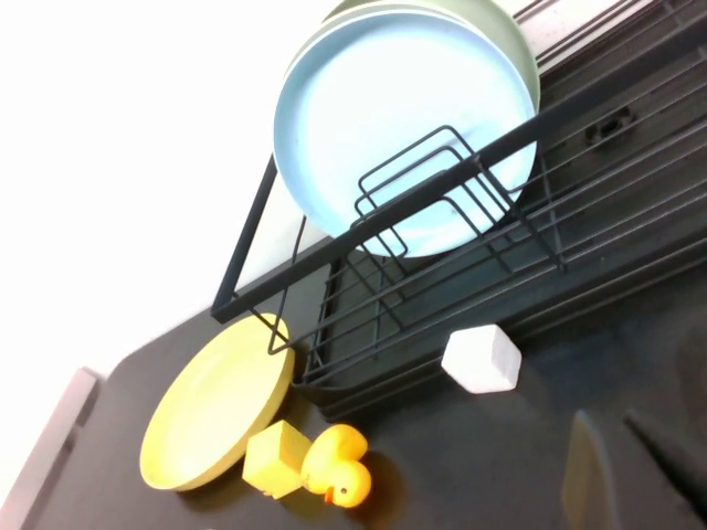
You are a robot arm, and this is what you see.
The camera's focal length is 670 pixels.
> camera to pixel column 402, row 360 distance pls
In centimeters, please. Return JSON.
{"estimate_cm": 46.6}
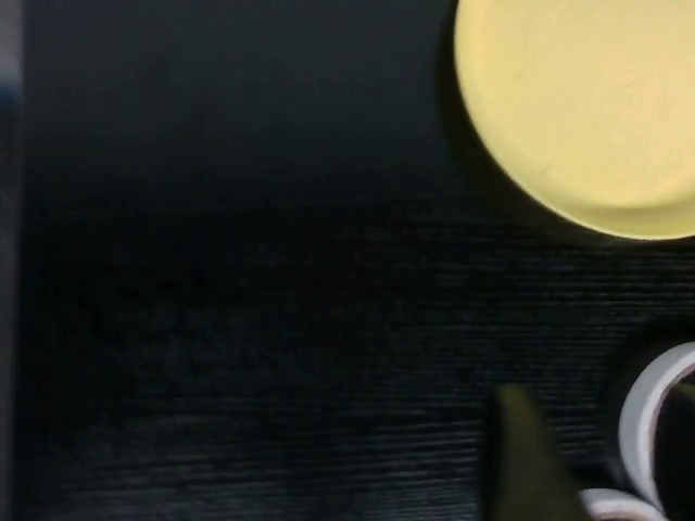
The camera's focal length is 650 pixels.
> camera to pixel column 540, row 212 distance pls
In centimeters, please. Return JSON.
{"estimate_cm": 34.8}
